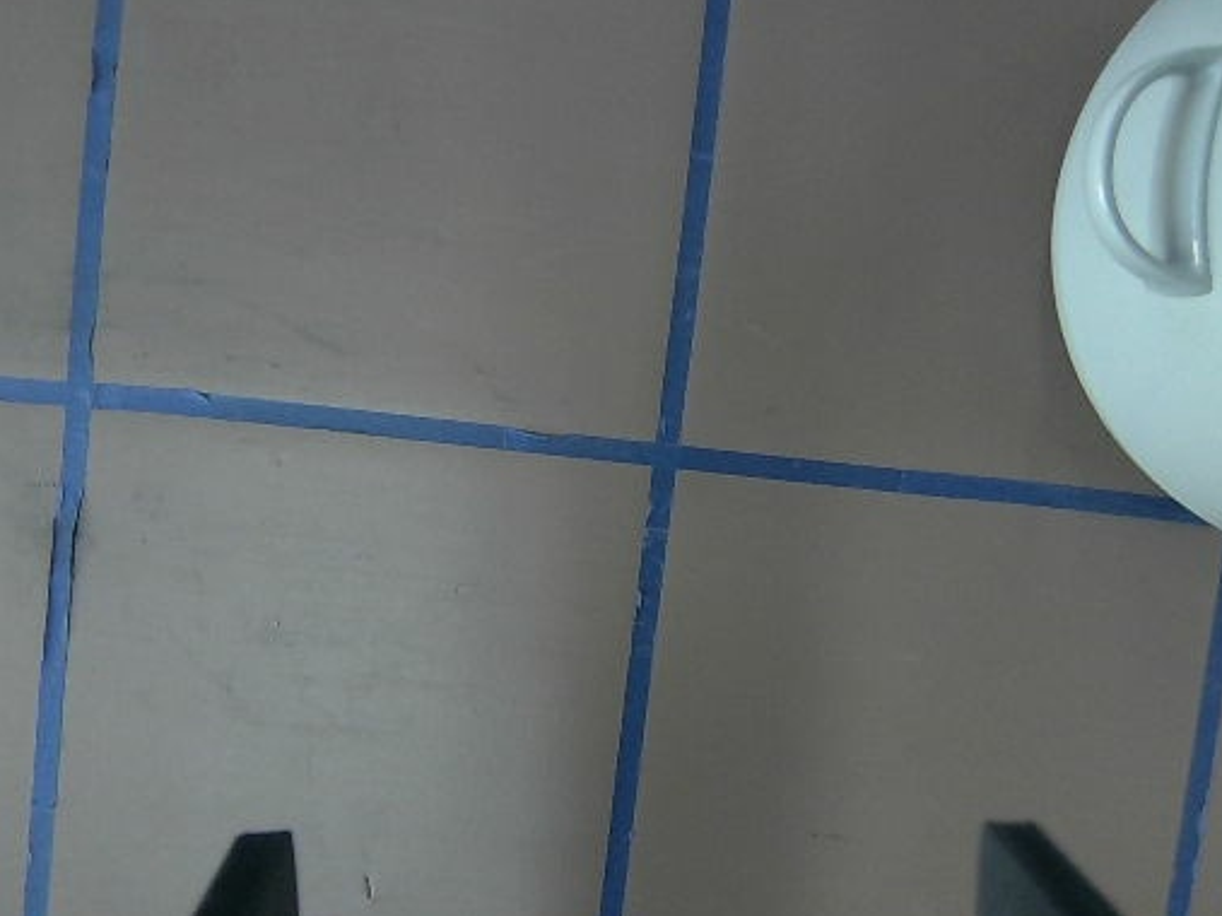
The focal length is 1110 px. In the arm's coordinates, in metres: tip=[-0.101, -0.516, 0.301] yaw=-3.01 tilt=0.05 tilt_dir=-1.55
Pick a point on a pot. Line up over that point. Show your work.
Pot: at (1179, 285)
Where the gripper would land: (568, 552)
Offset right in the image ~ 0.180 m
Offset up in the image ~ 0.095 m
Image right, in the arm's axes = (cos(yaw), sin(yaw)) = (cos(-3.01), sin(-3.01)) = (-0.991, -0.131)
Image up, in the arm's axes = (-sin(yaw), cos(yaw)) = (0.131, -0.991)
Move = offset right * image right + offset up * image up = 0.180 * (-0.991, -0.131) + 0.095 * (0.131, -0.991) = (-0.166, -0.118) m
Target = tip + move = (-0.101, -0.516) + (-0.166, -0.118) = (-0.267, -0.634) m
Distance to move = sqrt((-0.166)**2 + (-0.118)**2) = 0.204 m
Lined up already (within 0.02 m)? 0.204 >= 0.02, so no
